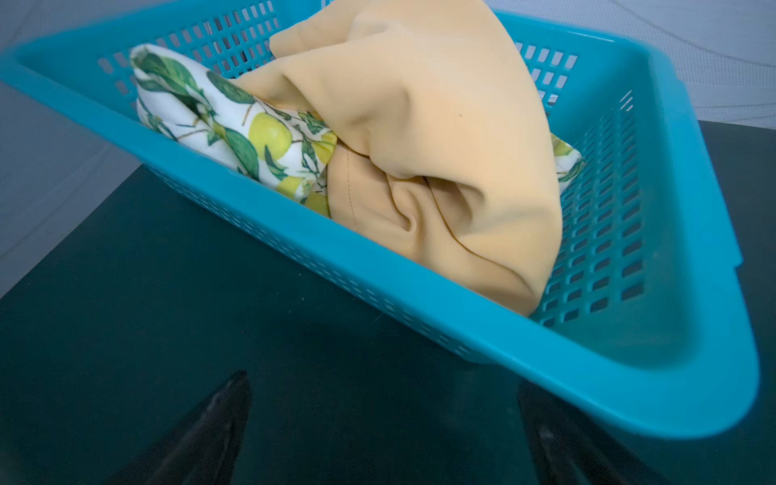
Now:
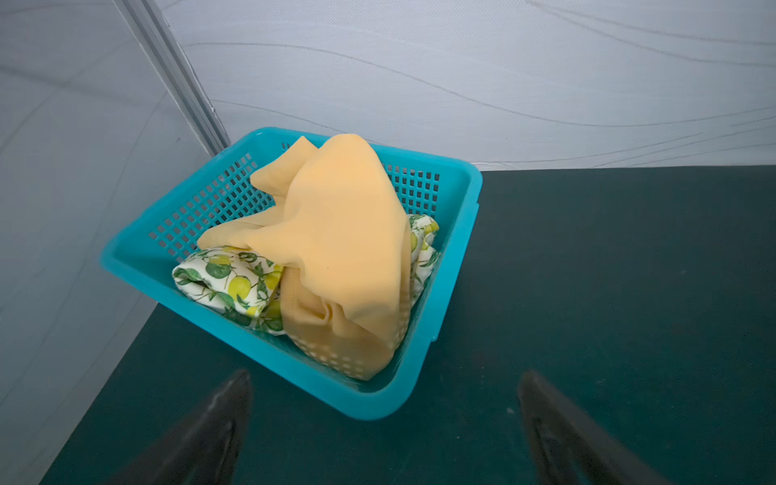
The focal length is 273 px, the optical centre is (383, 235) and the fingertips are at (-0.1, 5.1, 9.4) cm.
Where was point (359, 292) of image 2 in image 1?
[514, 177]
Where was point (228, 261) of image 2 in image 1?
[248, 92]
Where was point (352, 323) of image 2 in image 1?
[461, 247]
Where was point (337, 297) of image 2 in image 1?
[476, 176]
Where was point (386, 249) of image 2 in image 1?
[539, 124]
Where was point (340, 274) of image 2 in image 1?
[482, 133]
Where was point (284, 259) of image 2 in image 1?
[360, 102]
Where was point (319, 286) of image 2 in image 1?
[434, 150]
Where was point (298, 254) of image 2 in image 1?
[402, 82]
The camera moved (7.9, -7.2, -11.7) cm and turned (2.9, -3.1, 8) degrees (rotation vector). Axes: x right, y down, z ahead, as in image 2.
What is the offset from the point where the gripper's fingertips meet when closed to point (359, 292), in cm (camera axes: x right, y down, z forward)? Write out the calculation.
Same point in image 1: (514, 177)
Lens distortion: small
With the camera's turn undone = (514, 177) rotated by (-2.9, 3.1, -8) degrees = (522, 171)
Disparity in x = 522 - 359 = 163 px
Pixels from centre = 522 - 383 = 139 px
Depth = (focal length * move right - pixels from centre * move ahead) / disparity = (273 * 7.9 - 139 * (-11.7)) / 163 = (2156.7 - (-1626.3)) / 163 = 3783 / 163 = 23.2 cm
Right of the camera ~ -2.0 cm
Down from the camera ~ 4.6 cm
From the fingertips = (right, down, depth) - fingertips = (-2.0, 4.6, 23.2) - (-0.1, 5.1, 9.4) = (-1.9, -0.5, 13.8) cm
Between the fingers? no
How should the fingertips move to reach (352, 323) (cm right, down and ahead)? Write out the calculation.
Same point in image 1: (461, 247)
Lens distortion: small
With the camera's turn undone = (461, 247) rotated by (-2.9, 3.1, -8) degrees = (479, 249)
Disparity in x = 479 - 352 = 127 px
Pixels from centre = 479 - 383 = 96 px
Depth = (focal length * move right - pixels from centre * move ahead) / disparity = (273 * 7.9 - 96 * (-11.7)) / 127 = (2156.7 - (-1123.2)) / 127 = 3279.9 / 127 = 25.8 cm
Right of the camera ~ -2.9 cm
Down from the camera ~ 7.8 cm
From the fingertips = (right, down, depth) - fingertips = (-2.9, 7.8, 25.8) - (-0.1, 5.1, 9.4) = (-2.8, 2.7, 16.4) cm
Between the fingers? no
